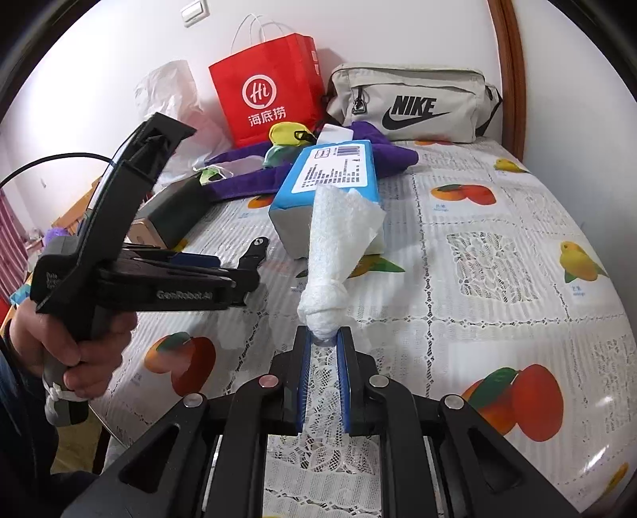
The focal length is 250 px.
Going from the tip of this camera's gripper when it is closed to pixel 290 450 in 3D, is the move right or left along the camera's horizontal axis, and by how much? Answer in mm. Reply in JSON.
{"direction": "left", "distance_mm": 19}

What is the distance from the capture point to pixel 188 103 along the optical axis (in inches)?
16.69

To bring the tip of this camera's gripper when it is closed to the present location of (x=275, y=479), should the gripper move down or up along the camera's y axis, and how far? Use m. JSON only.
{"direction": "down", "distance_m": 0.077}

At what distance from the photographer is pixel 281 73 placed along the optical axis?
38.9cm

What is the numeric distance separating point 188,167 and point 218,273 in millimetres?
526

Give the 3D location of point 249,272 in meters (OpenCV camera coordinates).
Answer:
(-0.062, 0.001, 0.197)

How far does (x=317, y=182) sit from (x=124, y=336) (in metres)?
0.195

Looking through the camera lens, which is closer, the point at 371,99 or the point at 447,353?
the point at 447,353

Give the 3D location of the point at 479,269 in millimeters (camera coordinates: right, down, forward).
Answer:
(126, -1, 170)

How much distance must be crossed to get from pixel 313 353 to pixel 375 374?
7.6 cm

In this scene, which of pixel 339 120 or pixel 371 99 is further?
pixel 339 120

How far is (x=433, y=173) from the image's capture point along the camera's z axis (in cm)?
30.4

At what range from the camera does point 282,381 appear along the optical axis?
0.245 ft

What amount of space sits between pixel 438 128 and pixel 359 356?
48.8 cm

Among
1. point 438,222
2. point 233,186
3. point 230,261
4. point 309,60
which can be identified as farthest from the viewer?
point 309,60

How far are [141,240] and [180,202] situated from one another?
81mm

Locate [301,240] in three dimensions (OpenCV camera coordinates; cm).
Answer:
(-1.9, -2.6, 20.8)

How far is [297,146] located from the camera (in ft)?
1.071

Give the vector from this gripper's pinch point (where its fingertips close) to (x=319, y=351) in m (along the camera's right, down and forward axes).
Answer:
(-0.004, 0.014, 0.022)

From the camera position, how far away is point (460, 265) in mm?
178

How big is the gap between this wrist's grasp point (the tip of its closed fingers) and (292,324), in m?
0.050

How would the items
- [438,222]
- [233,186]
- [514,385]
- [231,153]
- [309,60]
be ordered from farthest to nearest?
[231,153] → [309,60] → [233,186] → [438,222] → [514,385]

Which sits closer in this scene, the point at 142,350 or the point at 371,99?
the point at 142,350

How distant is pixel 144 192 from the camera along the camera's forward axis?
97 millimetres

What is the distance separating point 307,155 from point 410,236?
150 millimetres

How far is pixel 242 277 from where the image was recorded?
7.44 inches

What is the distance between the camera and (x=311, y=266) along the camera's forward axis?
121mm
